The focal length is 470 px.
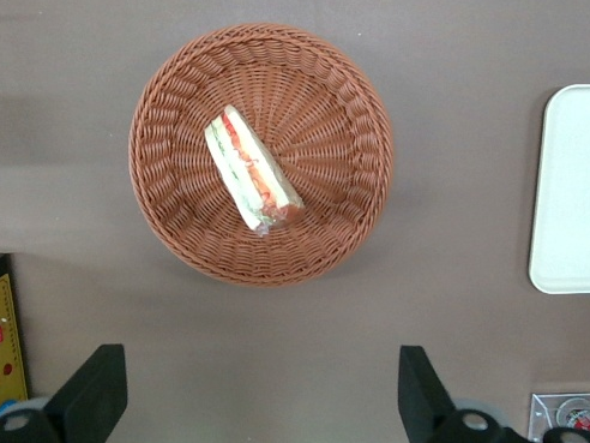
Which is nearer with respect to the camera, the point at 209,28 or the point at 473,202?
the point at 209,28

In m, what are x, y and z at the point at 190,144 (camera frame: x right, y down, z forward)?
(-0.125, -0.092, 0.552)

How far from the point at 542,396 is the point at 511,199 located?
0.955 ft

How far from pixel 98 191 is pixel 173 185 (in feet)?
0.322

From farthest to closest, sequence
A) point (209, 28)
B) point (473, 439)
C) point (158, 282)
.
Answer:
point (158, 282) → point (209, 28) → point (473, 439)

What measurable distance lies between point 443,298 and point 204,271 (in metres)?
0.312

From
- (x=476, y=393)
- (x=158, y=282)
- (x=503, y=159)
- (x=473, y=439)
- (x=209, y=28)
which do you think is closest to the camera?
(x=473, y=439)

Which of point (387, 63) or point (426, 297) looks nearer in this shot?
point (387, 63)

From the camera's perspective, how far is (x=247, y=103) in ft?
1.775

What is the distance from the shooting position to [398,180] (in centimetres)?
57.5

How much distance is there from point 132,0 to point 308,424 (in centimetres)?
59.3

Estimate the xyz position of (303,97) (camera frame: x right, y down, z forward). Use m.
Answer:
(0.010, -0.144, 0.537)

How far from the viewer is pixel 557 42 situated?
532mm

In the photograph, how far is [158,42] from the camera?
53.2 centimetres

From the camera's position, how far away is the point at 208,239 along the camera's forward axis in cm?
57.1

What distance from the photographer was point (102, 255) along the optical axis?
0.599 m

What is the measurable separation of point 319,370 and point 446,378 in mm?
177

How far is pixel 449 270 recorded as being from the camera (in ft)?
1.989

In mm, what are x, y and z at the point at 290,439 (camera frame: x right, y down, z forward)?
(-6, 310, 673)

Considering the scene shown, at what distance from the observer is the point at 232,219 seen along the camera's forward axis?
57.6cm

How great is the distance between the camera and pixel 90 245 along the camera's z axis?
596mm

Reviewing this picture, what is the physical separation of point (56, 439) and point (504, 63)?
577 millimetres

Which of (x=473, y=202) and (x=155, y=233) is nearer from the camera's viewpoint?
(x=155, y=233)
